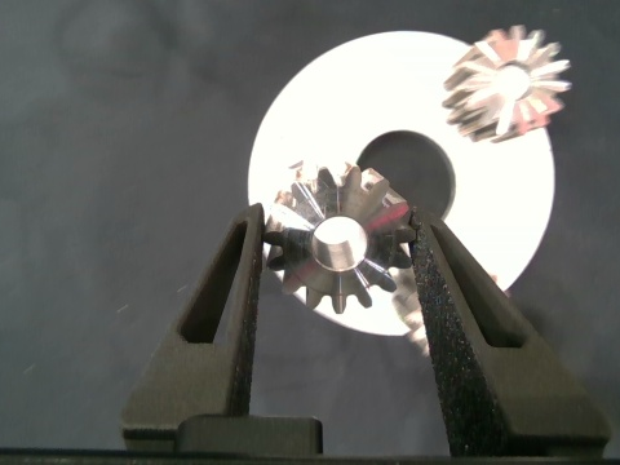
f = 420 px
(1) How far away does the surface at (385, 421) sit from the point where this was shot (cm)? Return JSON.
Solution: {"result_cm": 20.6}
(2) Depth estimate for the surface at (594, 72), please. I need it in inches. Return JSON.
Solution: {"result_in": 7.8}
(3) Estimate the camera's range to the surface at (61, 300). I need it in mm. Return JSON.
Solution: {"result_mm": 196}
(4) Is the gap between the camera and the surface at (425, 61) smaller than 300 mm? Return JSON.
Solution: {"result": true}
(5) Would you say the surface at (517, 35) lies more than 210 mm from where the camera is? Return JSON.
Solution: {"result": false}
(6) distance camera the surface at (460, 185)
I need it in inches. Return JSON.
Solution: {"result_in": 7.4}
